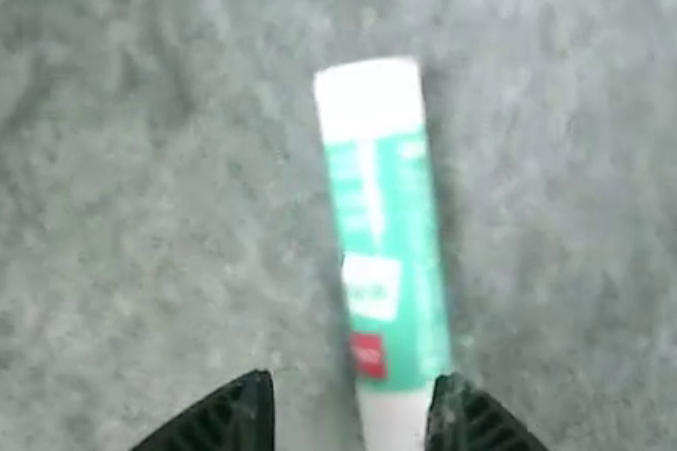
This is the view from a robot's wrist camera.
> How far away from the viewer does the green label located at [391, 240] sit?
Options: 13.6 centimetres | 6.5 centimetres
13.6 centimetres
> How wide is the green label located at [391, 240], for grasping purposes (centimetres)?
1.9 centimetres
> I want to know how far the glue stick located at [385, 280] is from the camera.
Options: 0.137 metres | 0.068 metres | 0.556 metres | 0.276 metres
0.137 metres
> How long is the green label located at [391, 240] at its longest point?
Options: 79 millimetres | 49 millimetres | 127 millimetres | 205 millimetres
49 millimetres
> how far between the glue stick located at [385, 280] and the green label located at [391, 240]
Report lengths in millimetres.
8 millimetres
